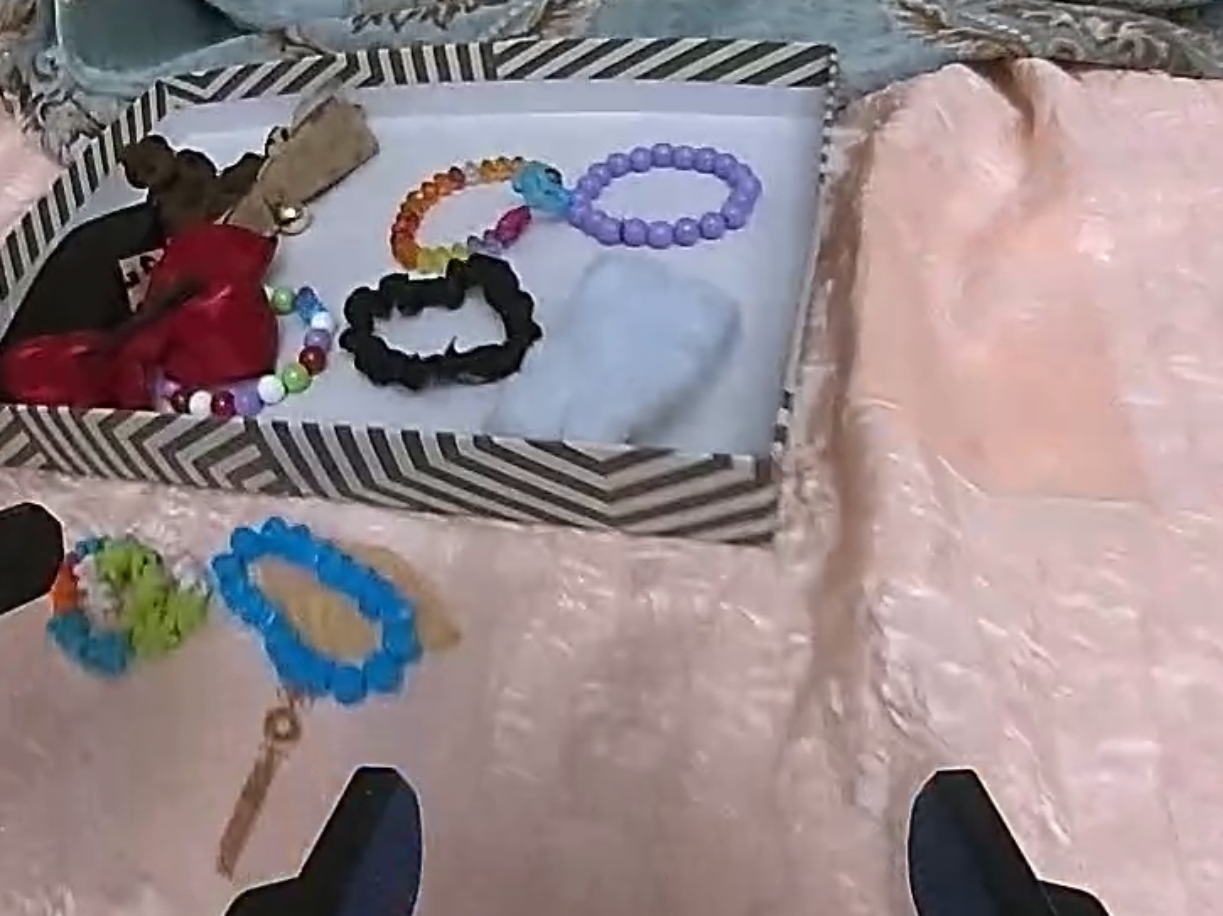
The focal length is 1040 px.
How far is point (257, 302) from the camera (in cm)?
34.5
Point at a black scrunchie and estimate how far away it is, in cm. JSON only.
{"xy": [466, 365], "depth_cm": 32.0}
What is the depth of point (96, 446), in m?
0.30
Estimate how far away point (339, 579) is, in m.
0.28
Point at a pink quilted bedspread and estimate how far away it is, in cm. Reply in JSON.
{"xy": [1206, 501], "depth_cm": 27.1}
